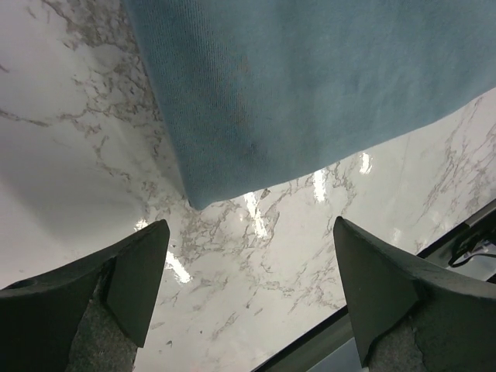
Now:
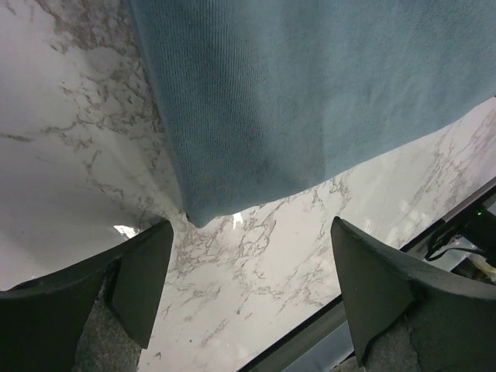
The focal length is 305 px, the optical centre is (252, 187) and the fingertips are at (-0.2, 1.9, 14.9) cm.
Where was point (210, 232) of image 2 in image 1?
[213, 219]
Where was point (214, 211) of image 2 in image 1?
[210, 193]
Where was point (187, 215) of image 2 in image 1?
[189, 202]
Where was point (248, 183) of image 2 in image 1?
[239, 166]
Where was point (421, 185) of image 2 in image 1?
[434, 184]
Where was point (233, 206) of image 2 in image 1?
[229, 190]
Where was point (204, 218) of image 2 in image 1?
[203, 201]
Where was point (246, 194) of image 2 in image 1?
[239, 177]
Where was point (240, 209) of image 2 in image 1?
[237, 194]
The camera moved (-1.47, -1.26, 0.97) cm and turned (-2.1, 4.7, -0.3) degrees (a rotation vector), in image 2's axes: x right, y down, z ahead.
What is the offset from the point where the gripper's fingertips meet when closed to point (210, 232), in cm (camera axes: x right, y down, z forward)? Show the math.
Same point in image 1: (213, 219)
Lens distortion: small
Corrected for the turn = (213, 219) rotated by (2.1, -4.7, 0.3) degrees = (187, 208)
Parallax in y = 208 - 232 = -24 px
Pixels from centre = 208 - 187 = 21 px
Depth = (focal length · move down - pixels from centre · move ahead) / parallax = (305 · (-1.26) - 21 · 0.97) / (-24) = (-384.3 - 20.37) / (-24) = -404.67 / (-24) = 16.9 cm
Right of the camera = (x - centre x) · depth / focal length = (210 - 252) · 16.9 / 305 = -2.3 cm
Down from the camera = (y - centre y) · depth / focal length = (232 - 187) · 16.9 / 305 = 2.5 cm
Offset = (right, down, depth) - fingertips = (-2.3, 2.5, 16.9) - (-0.2, 1.9, 14.9) = (-2.1, 0.6, 2.0) cm
Would the fingertips close on that exact spot? no
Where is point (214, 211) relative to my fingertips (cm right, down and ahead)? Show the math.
Same point in image 1: (210, 193)
Lens distortion: small
Corrected for the turn = (210, 193) rotated by (2.1, -4.7, 0.3) degrees = (184, 182)
Parallax in x = 184 - 214 = -30 px
Pixels from centre = 184 - 252 = -68 px
Depth = (focal length · move right - pixels from centre · move ahead) / parallax = (305 · (-1.47) - (-68) · 0.97) / (-30) = (-448.35 - (-65.96)) / (-30) = -382.39 / (-30) = 12.7 cm
Right of the camera = (x - centre x) · depth / focal length = (214 - 252) · 12.7 / 305 = -1.6 cm
Down from the camera = (y - centre y) · depth / focal length = (211 - 187) · 12.7 / 305 = 1.0 cm
Offset = (right, down, depth) - fingertips = (-1.6, 1.0, 12.7) - (-0.2, 1.9, 14.9) = (-1.4, -0.9, -2.2) cm
Would the fingertips close on that exact spot? no
